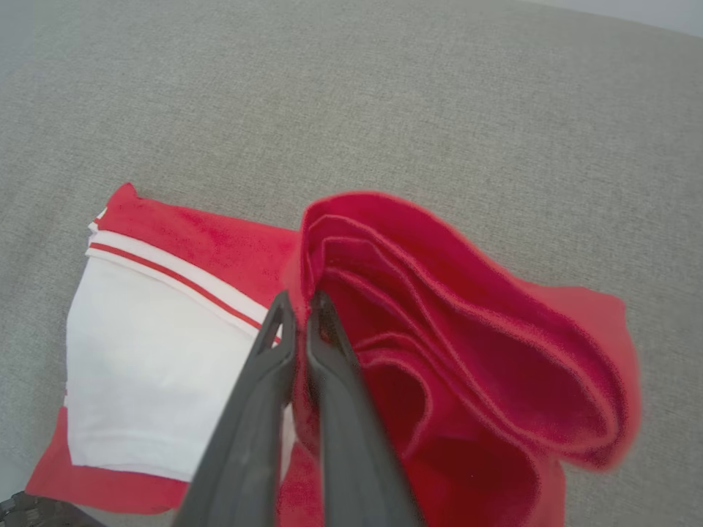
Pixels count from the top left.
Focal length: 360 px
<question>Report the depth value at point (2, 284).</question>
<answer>21 cm</answer>
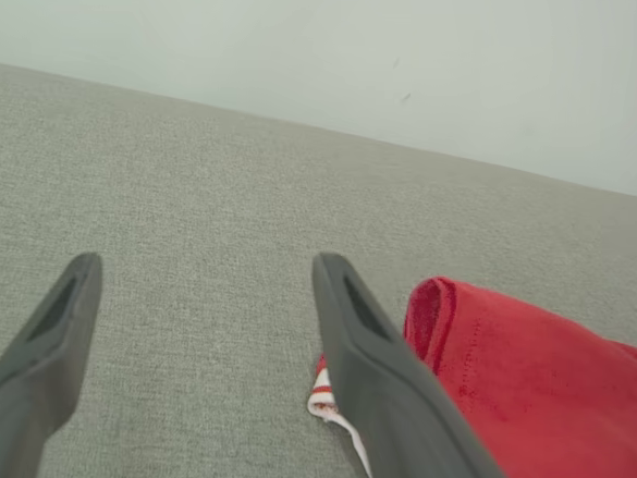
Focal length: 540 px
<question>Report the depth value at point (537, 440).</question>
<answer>23 cm</answer>
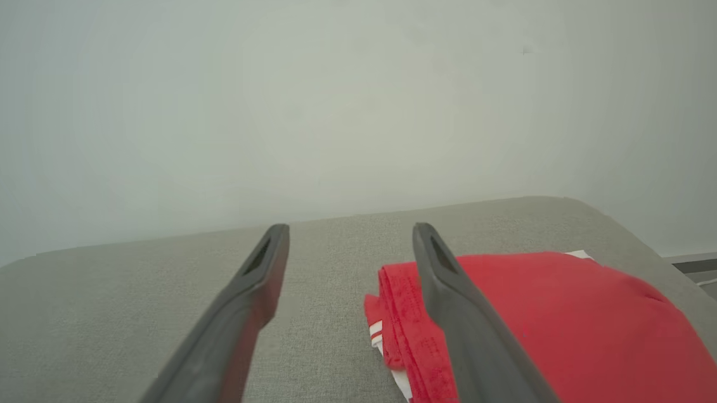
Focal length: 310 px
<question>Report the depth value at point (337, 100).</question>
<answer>55 cm</answer>
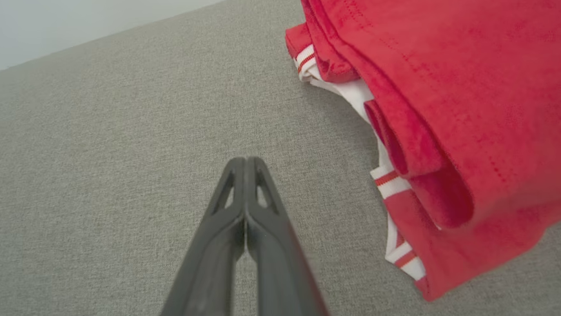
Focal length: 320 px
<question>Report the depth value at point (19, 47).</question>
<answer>56 cm</answer>
